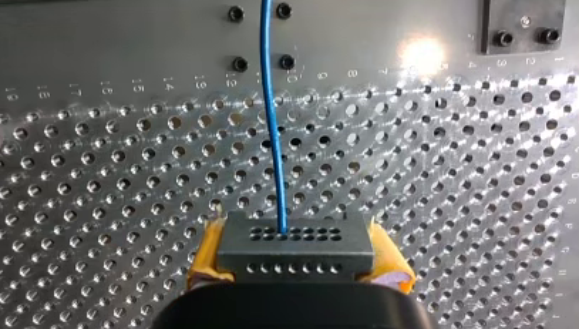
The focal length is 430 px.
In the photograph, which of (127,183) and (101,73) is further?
(127,183)

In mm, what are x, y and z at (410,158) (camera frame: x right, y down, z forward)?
(87, -4, 307)

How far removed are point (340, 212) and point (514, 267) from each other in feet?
0.475

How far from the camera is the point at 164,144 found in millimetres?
290

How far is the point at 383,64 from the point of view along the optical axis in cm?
28.5

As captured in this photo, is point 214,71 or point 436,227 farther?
point 436,227

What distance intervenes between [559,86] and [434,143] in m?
0.092

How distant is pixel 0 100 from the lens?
27.6 cm

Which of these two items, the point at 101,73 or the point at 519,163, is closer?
the point at 101,73

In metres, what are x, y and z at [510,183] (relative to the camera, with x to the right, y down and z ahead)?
(0.160, 0.014, 0.313)

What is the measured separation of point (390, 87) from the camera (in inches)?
11.39

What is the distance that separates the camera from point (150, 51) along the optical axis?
274 mm

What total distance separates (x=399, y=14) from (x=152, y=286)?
0.842 ft

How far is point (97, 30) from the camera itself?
0.883ft

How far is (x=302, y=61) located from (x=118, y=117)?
126 mm

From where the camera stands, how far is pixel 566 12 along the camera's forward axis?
0.927 ft

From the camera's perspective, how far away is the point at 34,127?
0.282 m
